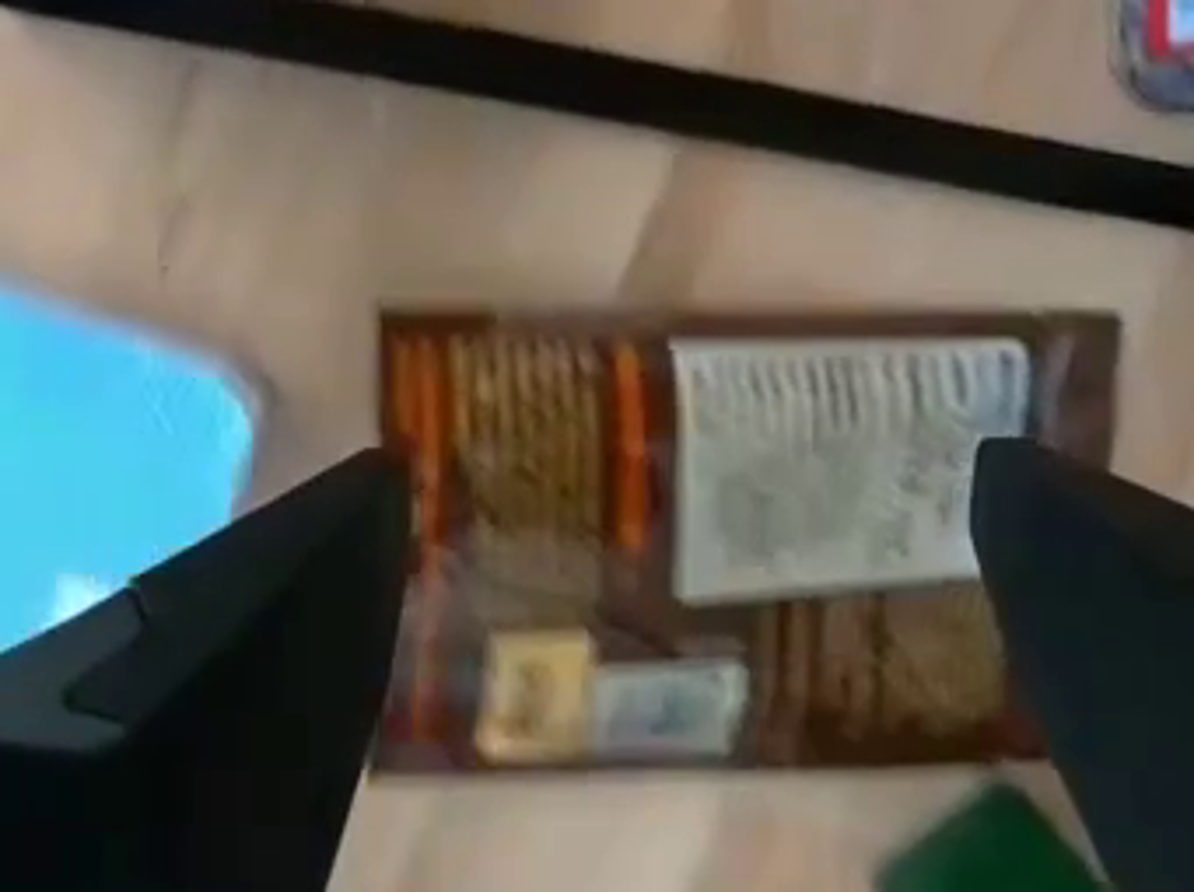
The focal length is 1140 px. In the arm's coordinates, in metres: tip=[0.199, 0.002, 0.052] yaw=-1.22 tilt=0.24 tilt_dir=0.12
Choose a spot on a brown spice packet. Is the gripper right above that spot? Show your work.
Brown spice packet: pixel (737, 522)
Spot straight below the gripper: (642, 371)
Gap right in the image ≈ 0.015 m
Gap up in the image ≈ -0.024 m
Image right, in the arm's axes = (cos(yaw), sin(yaw)) = (cos(-1.22), sin(-1.22)) = (0.344, -0.939)
Image up, in the arm's axes = (-sin(yaw), cos(yaw)) = (0.939, 0.344)
Move = gap right · image right + gap up · image up = 0.015 · (0.344, -0.939) + (-0.024) · (0.939, 0.344) = (-0.017, -0.022) m
Goal = tip + move = (0.199, 0.002) + (-0.017, -0.022) = (0.182, -0.020) m
Length of the move = √((-0.017)² + (-0.022)²) = 0.028 m
Lined up (within 0.02 m)? 0.028 ≥ 0.02, so no
